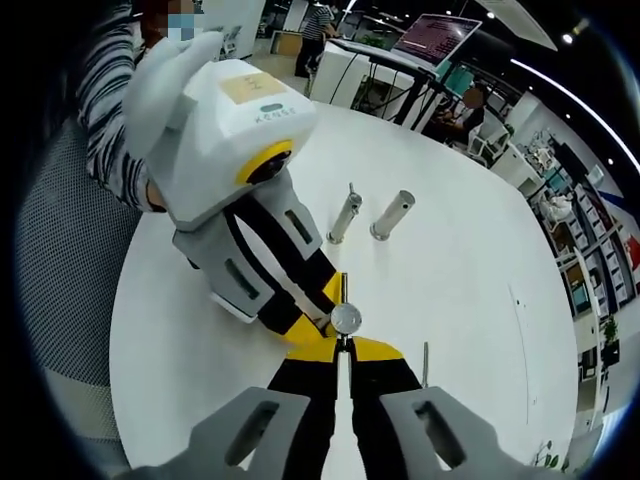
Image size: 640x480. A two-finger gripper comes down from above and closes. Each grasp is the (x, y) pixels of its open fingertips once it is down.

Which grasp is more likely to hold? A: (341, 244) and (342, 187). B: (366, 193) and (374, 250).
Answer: A

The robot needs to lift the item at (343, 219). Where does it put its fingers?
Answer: [[326, 215], [360, 220]]

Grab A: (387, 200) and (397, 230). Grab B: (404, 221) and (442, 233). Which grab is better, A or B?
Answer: A

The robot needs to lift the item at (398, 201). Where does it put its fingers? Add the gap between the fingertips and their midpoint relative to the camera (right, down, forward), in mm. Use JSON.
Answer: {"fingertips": [[378, 203], [407, 227]], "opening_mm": 42, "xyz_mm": [65, -32, 222]}

